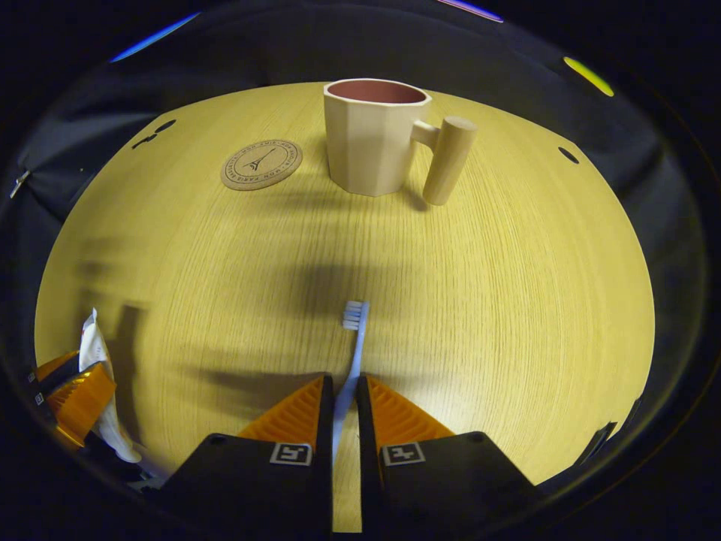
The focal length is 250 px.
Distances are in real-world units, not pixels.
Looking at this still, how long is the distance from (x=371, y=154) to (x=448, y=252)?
95 millimetres

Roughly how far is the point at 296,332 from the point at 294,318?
11 mm

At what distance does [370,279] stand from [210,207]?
16.0 centimetres

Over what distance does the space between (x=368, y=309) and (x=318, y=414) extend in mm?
79

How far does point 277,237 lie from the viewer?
0.552 feet

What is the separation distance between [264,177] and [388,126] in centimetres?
12.7

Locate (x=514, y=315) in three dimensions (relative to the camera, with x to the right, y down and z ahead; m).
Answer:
(0.117, 0.037, 0.152)

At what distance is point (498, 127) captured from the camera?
261 mm

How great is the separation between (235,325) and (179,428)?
11.6 cm

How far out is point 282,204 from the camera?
181mm

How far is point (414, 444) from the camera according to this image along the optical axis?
0.207ft

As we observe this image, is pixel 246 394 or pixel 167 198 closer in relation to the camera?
pixel 246 394

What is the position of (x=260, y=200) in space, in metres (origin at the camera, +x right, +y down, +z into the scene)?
(-0.082, -0.067, 0.182)

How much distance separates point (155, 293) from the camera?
145 mm

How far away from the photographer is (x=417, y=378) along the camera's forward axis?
0.134 meters

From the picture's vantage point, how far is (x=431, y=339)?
144 millimetres

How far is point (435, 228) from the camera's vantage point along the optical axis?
0.177 m

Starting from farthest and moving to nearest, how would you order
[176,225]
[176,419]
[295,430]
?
1. [176,225]
2. [176,419]
3. [295,430]

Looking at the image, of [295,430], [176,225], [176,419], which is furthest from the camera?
[176,225]

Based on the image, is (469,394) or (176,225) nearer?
(469,394)

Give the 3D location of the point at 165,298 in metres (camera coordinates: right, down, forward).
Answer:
(-0.155, 0.024, 0.144)

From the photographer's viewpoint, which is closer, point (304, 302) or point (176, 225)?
point (304, 302)

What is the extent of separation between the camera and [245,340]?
0.138 meters
